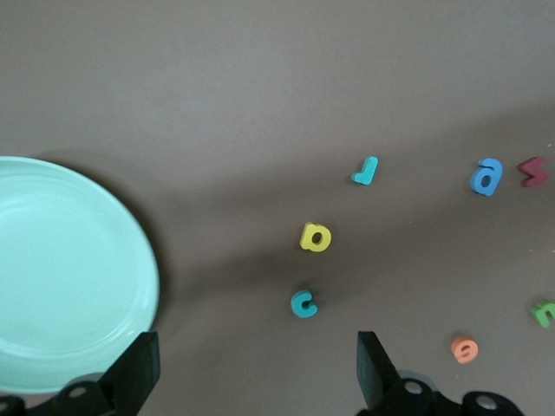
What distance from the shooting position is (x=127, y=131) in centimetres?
27.0

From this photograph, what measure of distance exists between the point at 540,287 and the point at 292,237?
26.7 centimetres

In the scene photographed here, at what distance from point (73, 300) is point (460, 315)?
0.368 meters

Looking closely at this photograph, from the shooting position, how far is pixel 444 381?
354 mm

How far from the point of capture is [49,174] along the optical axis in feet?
0.830

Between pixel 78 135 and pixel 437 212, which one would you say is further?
pixel 437 212

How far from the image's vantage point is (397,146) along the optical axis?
298 mm

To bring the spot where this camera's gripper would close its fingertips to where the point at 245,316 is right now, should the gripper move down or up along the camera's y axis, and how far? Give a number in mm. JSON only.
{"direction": "down", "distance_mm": 36}

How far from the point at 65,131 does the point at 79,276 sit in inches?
4.76

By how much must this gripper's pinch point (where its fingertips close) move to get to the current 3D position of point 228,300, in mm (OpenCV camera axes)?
(-37, 19, 144)

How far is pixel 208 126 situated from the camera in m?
0.277

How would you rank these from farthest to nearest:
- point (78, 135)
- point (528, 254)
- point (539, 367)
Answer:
point (539, 367), point (528, 254), point (78, 135)

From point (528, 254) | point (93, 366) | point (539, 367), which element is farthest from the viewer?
point (539, 367)

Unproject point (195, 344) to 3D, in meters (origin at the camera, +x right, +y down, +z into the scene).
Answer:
(-0.079, 0.124, 0.313)

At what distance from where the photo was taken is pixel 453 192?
12.33 inches

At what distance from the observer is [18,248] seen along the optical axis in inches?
10.76

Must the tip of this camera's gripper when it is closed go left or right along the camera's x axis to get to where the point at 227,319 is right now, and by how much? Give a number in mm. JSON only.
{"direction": "left", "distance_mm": 39}

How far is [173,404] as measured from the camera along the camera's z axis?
0.323m

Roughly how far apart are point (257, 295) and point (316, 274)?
5.7cm

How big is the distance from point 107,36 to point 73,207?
13.6cm

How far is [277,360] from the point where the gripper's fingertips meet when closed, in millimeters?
183

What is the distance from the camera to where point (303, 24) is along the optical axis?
0.885 ft

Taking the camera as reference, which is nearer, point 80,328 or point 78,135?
point 78,135

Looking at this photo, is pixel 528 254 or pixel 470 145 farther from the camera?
pixel 528 254

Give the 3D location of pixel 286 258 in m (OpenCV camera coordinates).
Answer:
(0.006, 0.043, 0.307)

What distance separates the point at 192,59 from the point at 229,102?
0.143ft

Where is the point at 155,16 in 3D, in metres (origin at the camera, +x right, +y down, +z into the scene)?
(-0.096, -0.151, 0.257)
